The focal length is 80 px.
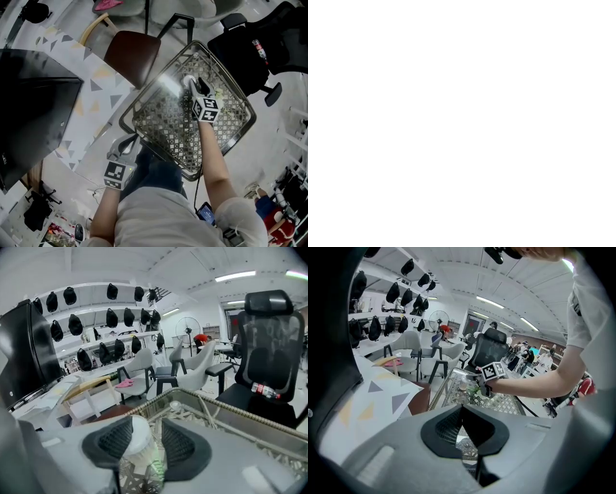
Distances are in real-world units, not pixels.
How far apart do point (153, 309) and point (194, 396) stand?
5.287 ft

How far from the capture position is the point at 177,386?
0.469 metres

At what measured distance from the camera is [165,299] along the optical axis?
3.747 meters

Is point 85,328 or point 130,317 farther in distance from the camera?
point 85,328

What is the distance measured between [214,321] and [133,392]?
191.42 inches

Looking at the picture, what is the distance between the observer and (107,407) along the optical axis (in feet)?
3.481

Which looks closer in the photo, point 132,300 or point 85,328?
point 85,328

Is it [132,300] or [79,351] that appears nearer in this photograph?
[79,351]

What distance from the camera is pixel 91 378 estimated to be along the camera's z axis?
0.897 metres

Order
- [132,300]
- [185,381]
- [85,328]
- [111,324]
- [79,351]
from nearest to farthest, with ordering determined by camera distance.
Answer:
1. [185,381]
2. [79,351]
3. [111,324]
4. [85,328]
5. [132,300]

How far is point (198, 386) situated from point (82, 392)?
0.770 metres

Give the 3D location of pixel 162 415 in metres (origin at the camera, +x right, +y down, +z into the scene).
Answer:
(0.026, 0.126, 0.218)

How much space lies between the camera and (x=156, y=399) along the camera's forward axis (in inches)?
10.55

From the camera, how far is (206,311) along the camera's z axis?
346.9cm

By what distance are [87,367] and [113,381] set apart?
0.912 m

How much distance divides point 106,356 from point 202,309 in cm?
500.0

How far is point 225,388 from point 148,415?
58.96 inches

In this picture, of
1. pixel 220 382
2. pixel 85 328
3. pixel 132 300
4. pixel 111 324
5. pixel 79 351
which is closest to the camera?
pixel 220 382

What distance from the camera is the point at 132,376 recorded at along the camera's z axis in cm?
183.2

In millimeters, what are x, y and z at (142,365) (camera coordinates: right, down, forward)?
(-164, -76, 1173)

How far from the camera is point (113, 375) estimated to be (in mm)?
1651

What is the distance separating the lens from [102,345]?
2.936 feet

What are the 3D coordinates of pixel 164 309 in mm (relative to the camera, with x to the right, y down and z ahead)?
(721, -3833, 4780)
